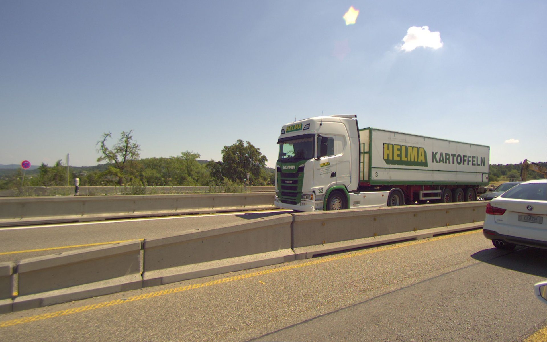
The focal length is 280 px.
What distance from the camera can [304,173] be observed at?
11183 millimetres

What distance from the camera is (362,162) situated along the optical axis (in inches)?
459

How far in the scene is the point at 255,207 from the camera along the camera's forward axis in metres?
12.8

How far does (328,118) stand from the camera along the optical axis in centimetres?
1084

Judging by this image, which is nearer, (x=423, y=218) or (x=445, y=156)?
(x=423, y=218)

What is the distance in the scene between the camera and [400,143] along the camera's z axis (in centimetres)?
1307

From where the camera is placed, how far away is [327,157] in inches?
417

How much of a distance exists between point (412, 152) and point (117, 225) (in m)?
12.8

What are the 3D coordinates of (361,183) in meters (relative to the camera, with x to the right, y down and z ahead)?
(3.54, 0.40, 11.61)

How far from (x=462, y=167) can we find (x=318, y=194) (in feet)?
35.2

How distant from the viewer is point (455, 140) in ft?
51.6

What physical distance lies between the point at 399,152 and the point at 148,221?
36.1ft

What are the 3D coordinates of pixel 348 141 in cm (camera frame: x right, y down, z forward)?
(294, -122, 1129)

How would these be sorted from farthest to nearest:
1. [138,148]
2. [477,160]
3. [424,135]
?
[138,148]
[477,160]
[424,135]

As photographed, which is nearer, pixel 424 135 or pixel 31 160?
pixel 424 135

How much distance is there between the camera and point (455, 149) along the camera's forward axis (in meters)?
15.7

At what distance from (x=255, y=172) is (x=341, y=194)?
51282mm

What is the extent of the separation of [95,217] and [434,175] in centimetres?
1532

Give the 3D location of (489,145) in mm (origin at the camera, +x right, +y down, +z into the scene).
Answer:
(13632, -1716, 17916)

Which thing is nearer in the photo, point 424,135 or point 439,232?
point 439,232

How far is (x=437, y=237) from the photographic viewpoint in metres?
7.03

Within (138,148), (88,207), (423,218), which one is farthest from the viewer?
(138,148)

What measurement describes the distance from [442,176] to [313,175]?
861 centimetres
